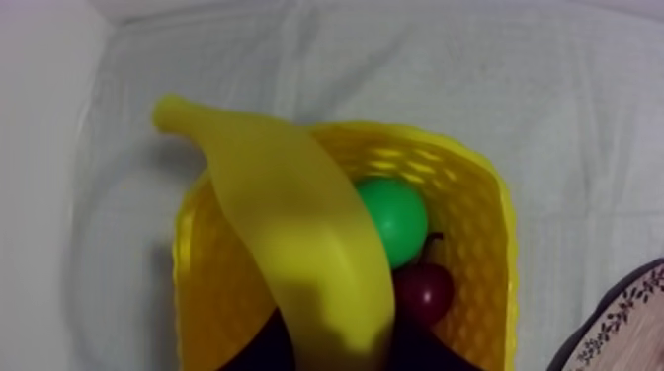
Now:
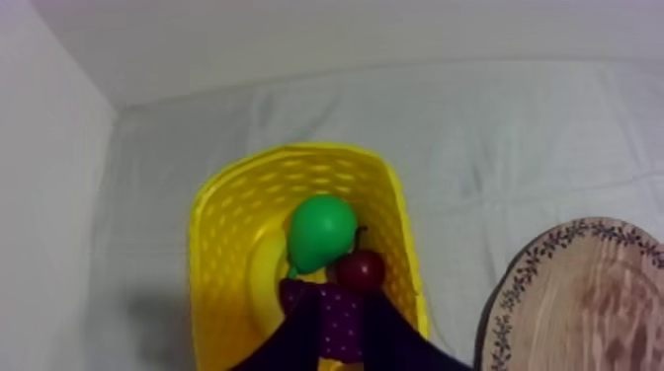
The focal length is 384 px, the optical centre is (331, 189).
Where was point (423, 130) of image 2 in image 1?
[527, 91]
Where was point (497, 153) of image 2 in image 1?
[615, 144]
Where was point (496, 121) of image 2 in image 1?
[619, 98]
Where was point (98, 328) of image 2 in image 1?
[81, 301]
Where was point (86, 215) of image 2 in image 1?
[66, 160]
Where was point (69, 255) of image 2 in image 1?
[44, 215]
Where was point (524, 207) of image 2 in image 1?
[632, 227]
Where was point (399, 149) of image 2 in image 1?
[493, 113]
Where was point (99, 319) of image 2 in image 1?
[82, 291]
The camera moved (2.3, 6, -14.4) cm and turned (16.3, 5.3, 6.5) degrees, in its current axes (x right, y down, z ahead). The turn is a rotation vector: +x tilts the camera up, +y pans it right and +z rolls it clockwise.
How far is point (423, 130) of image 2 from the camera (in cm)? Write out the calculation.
In image 1: (527, 91)
Lens distortion: too large to triangulate
Depth by eye ≈ 47.4 cm
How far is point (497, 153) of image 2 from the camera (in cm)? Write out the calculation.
In image 1: (615, 144)
Lens distortion: too large to triangulate
Depth by eye ≈ 44.9 cm
